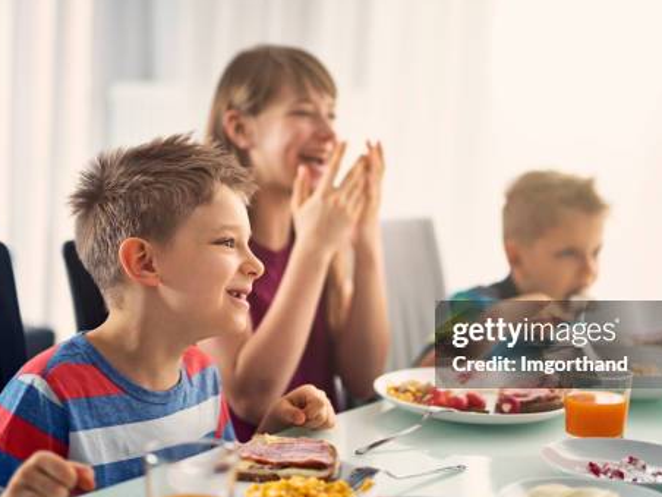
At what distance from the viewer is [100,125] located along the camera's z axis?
3863mm

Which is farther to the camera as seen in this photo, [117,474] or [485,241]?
[485,241]

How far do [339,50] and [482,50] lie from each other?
520mm

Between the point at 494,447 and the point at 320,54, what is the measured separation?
7.37 ft

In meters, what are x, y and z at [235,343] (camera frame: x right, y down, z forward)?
(-0.16, 0.16, 1.65)

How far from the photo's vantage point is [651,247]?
267 cm

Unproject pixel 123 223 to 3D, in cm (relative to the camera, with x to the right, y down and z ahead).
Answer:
(-27, -3, 129)

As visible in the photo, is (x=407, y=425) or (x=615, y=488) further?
(x=407, y=425)

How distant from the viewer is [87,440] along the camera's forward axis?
1178 millimetres

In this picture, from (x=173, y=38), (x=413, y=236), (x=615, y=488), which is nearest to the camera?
(x=615, y=488)

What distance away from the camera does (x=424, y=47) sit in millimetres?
3050

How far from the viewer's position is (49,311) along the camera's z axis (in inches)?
150

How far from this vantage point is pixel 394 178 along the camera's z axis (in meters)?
3.17

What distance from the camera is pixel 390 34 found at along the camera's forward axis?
3103 mm

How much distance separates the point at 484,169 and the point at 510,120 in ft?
0.56

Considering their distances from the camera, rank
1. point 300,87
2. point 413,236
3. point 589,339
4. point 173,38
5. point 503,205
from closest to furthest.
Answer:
point 589,339
point 300,87
point 413,236
point 503,205
point 173,38

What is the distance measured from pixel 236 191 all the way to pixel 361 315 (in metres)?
0.63

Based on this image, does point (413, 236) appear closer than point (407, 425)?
No

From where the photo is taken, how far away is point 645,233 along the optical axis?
8.78ft

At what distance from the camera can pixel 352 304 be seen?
1.93 metres

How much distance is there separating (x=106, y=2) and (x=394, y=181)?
144 centimetres

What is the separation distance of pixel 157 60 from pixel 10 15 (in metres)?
0.56

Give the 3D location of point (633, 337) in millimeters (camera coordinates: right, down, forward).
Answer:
(494, 146, 1591)
